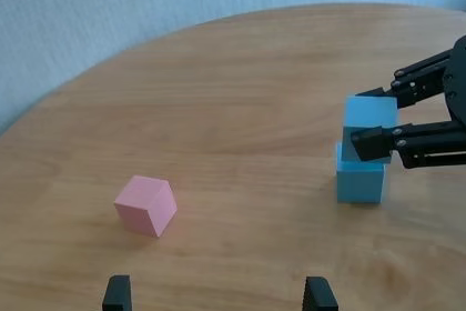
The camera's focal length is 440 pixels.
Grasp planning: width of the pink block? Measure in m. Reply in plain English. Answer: The pink block is approximately 0.041 m in width.
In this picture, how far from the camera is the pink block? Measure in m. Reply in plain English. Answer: The camera is separated from the pink block by 0.304 m.
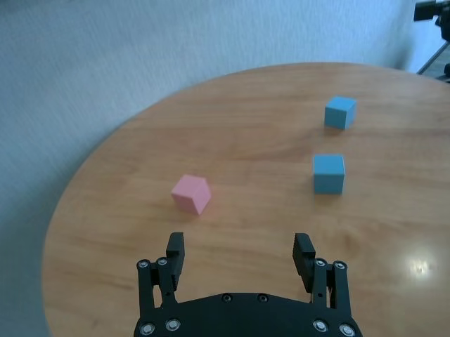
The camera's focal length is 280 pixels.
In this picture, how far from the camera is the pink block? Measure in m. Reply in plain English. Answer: The camera is separated from the pink block by 0.297 m.
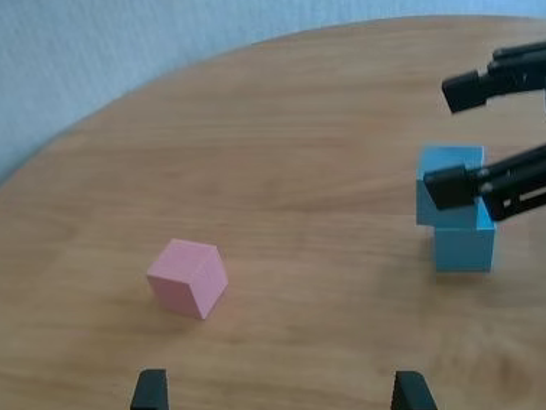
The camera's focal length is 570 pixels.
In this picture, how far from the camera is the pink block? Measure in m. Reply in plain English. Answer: The camera is separated from the pink block by 0.301 m.
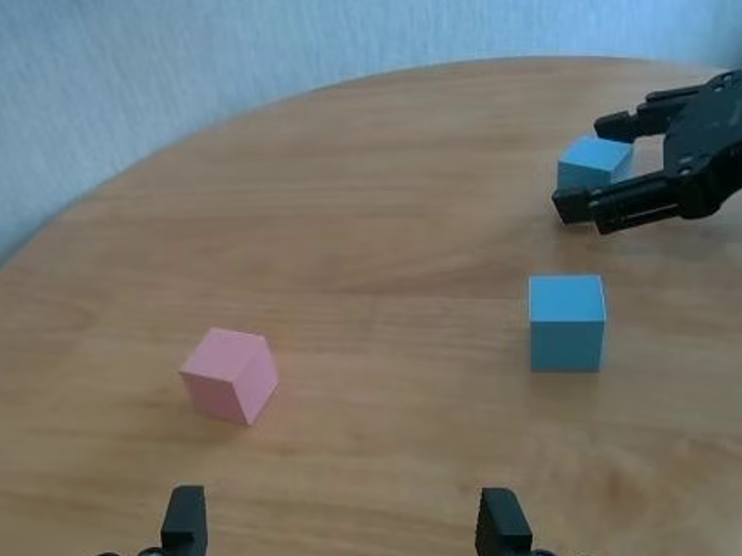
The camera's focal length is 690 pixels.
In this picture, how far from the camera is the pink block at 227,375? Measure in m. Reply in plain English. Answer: The camera is separated from the pink block at 227,375 by 0.302 m.
